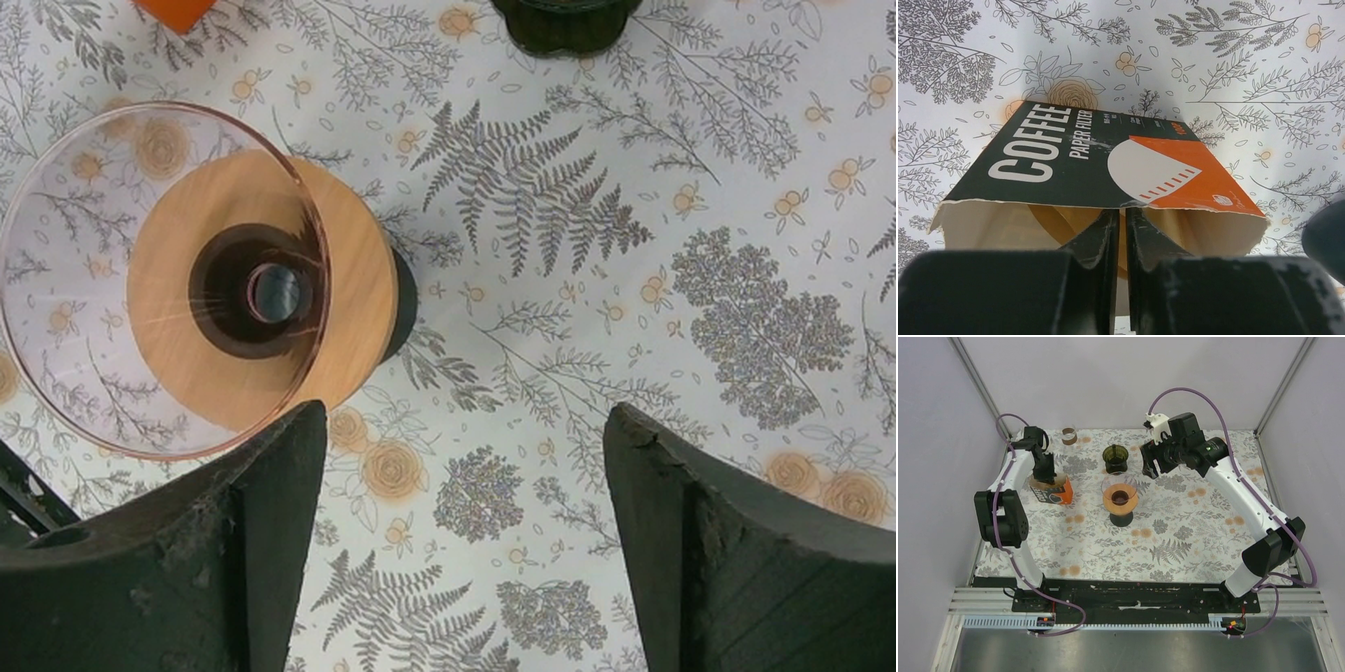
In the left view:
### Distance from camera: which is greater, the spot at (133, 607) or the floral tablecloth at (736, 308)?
The floral tablecloth at (736, 308), I'd say.

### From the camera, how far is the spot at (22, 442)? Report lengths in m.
The spot at (22, 442) sits about 0.452 metres away.

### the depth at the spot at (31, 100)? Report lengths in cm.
Maybe 44.6 centimetres.

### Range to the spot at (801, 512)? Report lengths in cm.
Estimated at 8.1 centimetres.

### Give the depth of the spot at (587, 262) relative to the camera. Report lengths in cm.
39.7 centimetres from the camera.

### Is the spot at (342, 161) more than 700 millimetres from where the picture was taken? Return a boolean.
false

